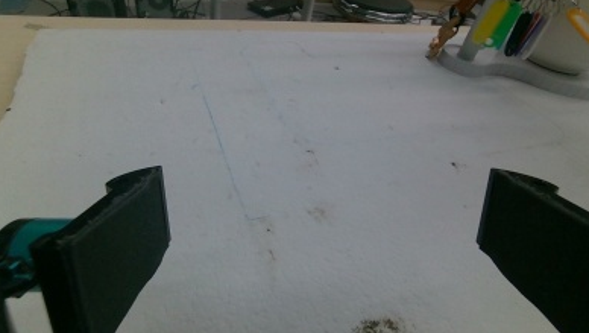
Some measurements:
Give me the depth of pixel 445,60.
A: 39.3 cm
B: 19.4 cm
A
Estimate the camera's range to pixel 489,110.
A: 33.5 cm
B: 19.9 cm
C: 11.8 cm
D: 7.0 cm
A
Is pixel 155,239 farther from the camera than pixel 524,12?
A: No
B: Yes
A
For the log: distance between pixel 155,239 and pixel 483,291?
A: 29.4 cm
B: 17.8 cm
B
Pixel 82,126 — depth?
A: 4.9 cm
B: 10.4 cm
C: 22.1 cm
D: 47.1 cm
C
If you measured straight from pixel 445,60 to pixel 352,66 with a ruler, what would you get?
A: 5.9 cm
B: 2.8 cm
C: 12.4 cm
C
Give me the range from the camera to pixel 483,291.
A: 7.1 cm
B: 11.3 cm
C: 18.1 cm
C
